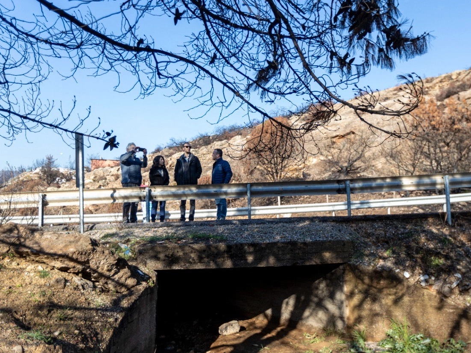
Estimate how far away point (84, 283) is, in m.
5.660
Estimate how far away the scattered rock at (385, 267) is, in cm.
738.7
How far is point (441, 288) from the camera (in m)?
7.102
